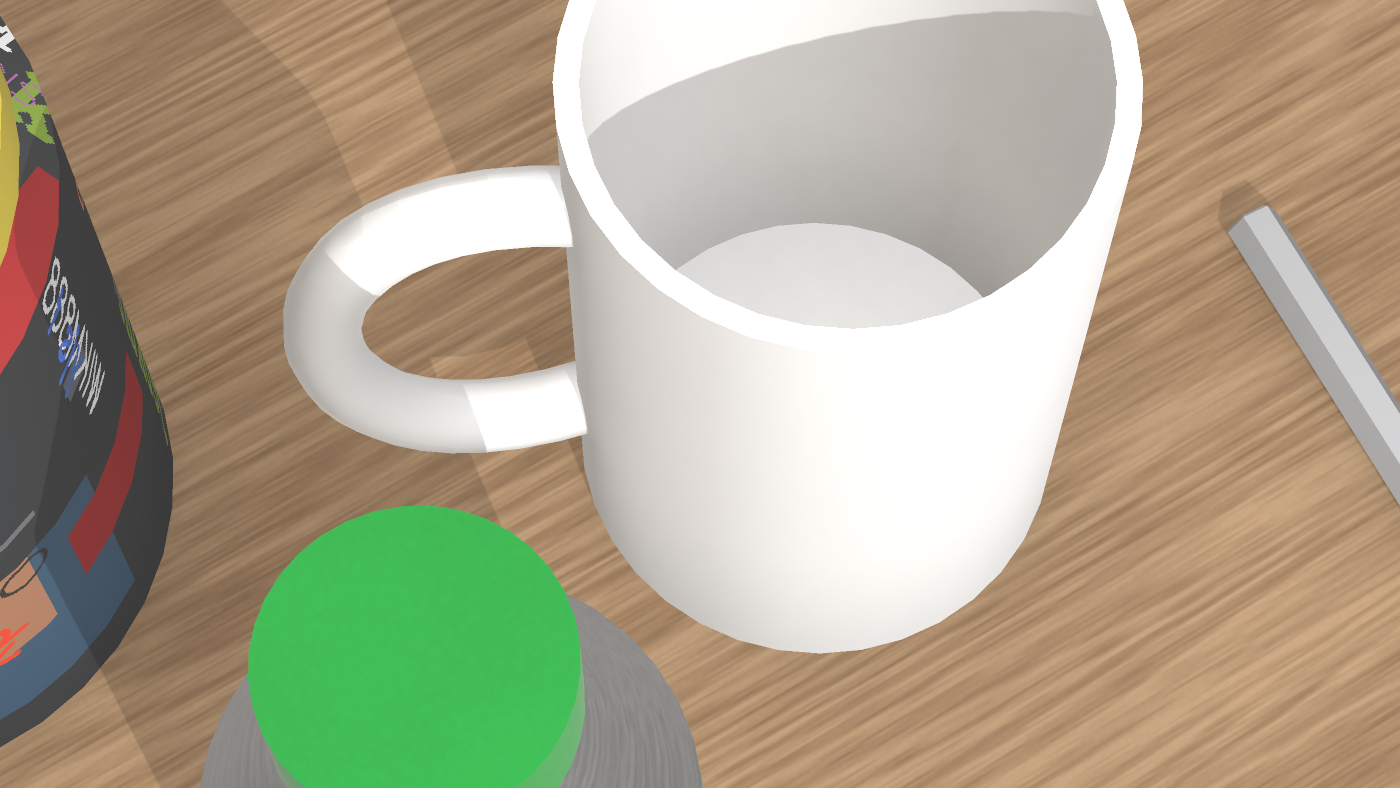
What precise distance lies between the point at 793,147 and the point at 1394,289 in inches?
3.70

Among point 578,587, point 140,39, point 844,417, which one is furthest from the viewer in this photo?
point 140,39

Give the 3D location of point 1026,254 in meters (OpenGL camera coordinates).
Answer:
(0.045, 0.019, -0.468)

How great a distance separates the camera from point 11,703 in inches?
18.00

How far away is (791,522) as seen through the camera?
43.1cm

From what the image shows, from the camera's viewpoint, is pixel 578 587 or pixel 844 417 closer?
pixel 844 417

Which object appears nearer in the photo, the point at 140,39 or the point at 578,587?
the point at 578,587

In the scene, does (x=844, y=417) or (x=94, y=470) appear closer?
(x=844, y=417)

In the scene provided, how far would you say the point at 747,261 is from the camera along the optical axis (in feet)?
1.634

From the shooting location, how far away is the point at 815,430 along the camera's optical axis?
402 millimetres

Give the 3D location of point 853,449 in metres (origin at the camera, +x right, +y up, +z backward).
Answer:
(0.018, -0.007, -0.407)

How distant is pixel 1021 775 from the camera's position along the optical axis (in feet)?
1.552

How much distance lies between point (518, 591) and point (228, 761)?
1.97 inches

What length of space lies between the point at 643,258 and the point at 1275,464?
0.464ft

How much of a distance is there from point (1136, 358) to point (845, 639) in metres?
0.062

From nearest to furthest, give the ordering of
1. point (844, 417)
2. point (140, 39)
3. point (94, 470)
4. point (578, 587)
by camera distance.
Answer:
point (844, 417) < point (94, 470) < point (578, 587) < point (140, 39)

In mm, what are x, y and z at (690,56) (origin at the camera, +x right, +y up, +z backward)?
(-1, 43, -439)

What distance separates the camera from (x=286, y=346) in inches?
16.90

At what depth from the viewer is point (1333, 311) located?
1.614 ft

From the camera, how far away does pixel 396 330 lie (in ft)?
1.635

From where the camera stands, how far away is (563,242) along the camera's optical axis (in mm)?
407

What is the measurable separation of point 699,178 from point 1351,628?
11.2 cm

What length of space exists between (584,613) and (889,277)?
15.3 centimetres
